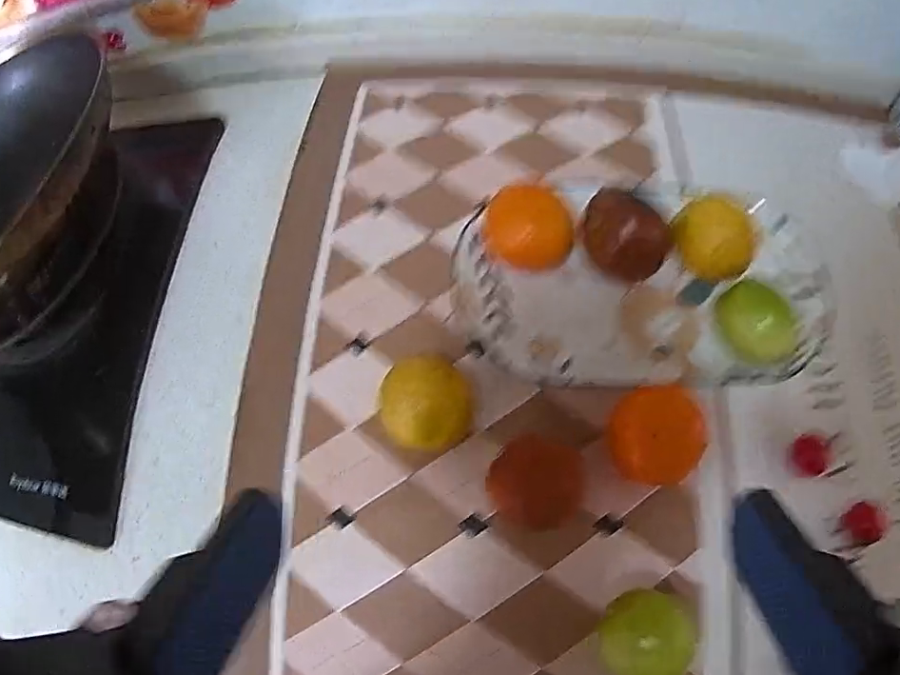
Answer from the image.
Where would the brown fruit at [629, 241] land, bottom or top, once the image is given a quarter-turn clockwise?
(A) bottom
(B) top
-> (A)
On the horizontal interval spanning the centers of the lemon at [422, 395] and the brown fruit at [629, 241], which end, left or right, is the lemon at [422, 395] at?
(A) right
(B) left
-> (B)
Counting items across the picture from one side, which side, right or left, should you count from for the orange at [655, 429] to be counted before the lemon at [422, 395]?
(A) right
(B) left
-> (A)
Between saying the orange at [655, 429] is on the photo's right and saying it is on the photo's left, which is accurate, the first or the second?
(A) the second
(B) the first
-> (B)
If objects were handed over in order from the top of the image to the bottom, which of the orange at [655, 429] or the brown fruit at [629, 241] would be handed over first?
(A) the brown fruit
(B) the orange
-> (A)
